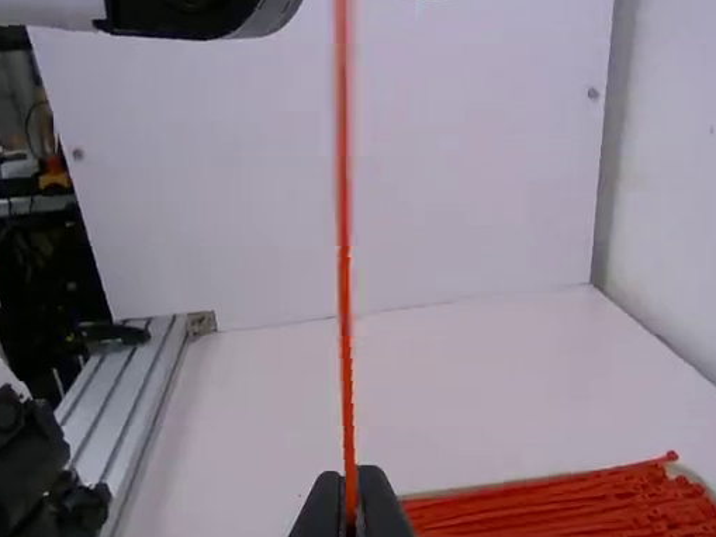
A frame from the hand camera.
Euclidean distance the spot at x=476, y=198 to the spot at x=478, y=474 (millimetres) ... 436
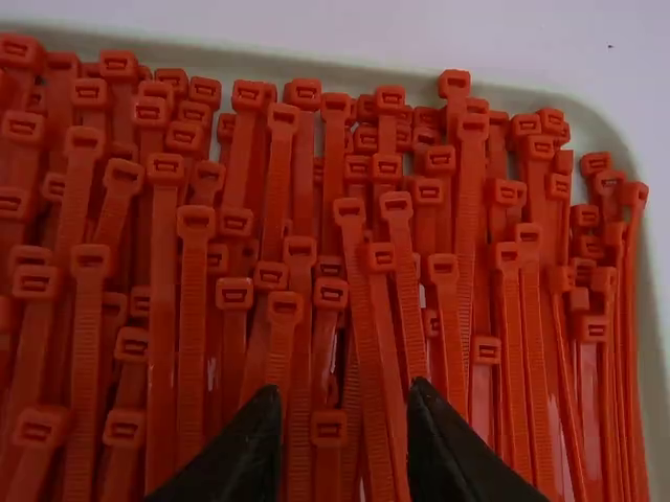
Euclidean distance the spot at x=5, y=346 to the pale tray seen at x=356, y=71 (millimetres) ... 121
